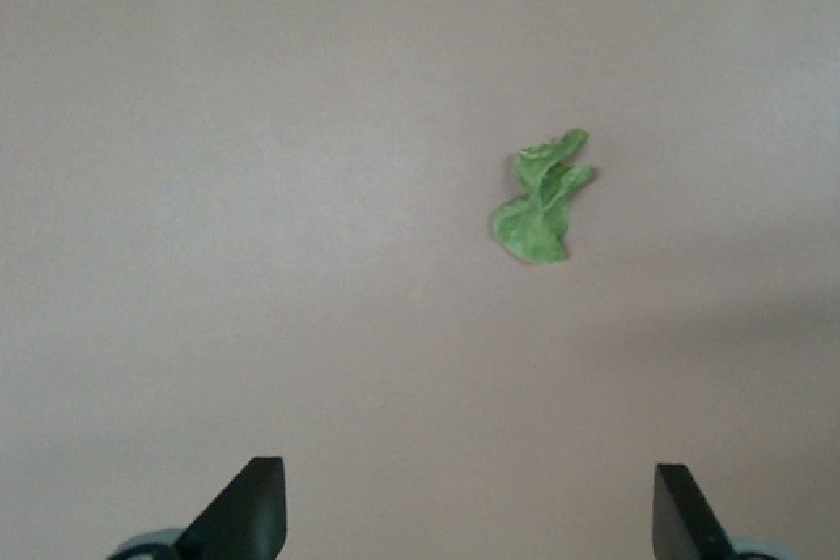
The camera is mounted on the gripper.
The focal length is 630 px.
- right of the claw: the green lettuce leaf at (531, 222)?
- yes
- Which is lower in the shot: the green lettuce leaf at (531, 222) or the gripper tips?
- the gripper tips
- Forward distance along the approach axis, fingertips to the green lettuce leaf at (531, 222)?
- 16.8 in
